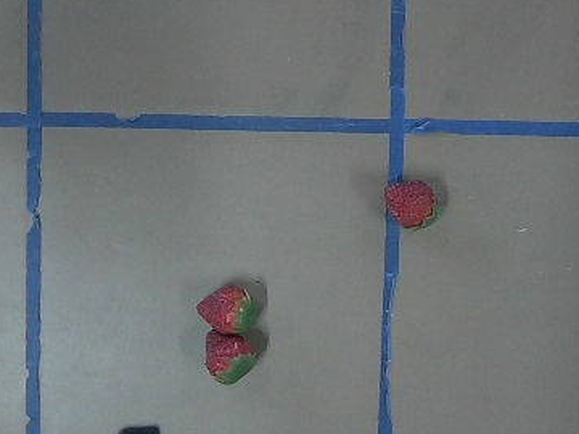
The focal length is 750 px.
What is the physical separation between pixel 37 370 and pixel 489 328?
312 mm

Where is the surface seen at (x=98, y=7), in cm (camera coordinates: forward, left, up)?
(49.8, 12.7, 14.0)

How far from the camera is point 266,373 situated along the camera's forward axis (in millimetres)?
526

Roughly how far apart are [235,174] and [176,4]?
12.1 centimetres

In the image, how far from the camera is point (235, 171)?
1.672 ft

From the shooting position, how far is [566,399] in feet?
1.710

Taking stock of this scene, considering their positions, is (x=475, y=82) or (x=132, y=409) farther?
(x=132, y=409)

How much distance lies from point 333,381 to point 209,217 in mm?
143

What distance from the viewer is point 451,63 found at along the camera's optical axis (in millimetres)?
496

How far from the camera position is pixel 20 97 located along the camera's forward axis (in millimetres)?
507

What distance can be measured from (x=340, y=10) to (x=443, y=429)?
0.299 meters

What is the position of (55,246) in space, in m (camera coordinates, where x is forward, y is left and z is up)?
(0.518, 0.158, -0.020)

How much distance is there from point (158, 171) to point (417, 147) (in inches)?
6.95

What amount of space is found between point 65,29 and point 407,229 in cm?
26.4

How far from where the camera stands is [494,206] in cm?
50.7

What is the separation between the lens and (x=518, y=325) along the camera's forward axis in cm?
51.6

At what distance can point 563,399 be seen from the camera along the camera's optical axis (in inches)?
20.52

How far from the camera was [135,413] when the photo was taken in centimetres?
53.1

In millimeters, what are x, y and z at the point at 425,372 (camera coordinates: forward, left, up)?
(522, -95, -108)

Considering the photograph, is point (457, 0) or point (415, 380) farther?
point (415, 380)
